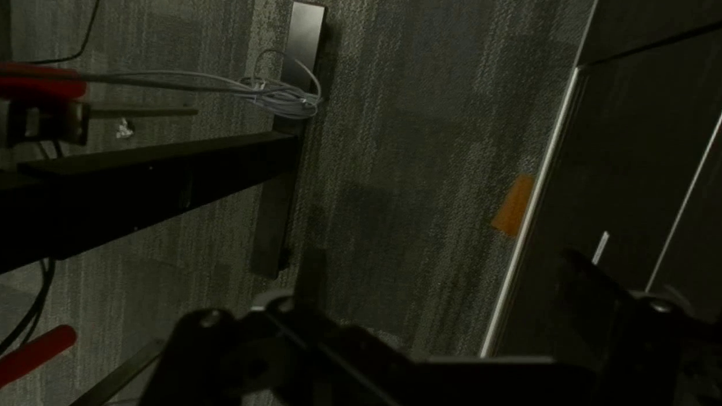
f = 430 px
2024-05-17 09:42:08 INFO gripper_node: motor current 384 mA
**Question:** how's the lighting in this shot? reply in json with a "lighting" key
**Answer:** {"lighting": "dim"}

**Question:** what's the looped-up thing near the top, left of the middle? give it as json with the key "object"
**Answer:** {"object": "coiled cable"}

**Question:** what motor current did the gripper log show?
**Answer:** the log showed a motor current of 384 mA.

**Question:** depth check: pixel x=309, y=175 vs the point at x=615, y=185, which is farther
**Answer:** Pixel x=309, y=175

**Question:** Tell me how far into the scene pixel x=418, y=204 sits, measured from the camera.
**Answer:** ~98.2 cm

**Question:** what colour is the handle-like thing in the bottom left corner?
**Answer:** red

